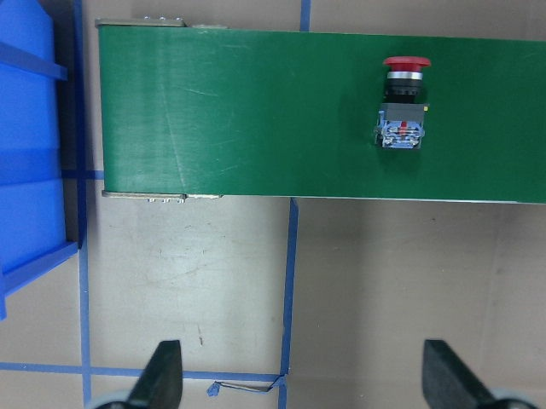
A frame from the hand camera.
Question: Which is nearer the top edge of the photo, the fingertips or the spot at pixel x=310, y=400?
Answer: The fingertips.

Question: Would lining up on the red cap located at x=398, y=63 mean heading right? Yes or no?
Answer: Yes.

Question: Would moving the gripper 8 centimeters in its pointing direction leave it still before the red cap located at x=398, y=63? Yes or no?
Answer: Yes.

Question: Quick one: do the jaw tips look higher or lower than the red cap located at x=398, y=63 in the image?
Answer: Lower.

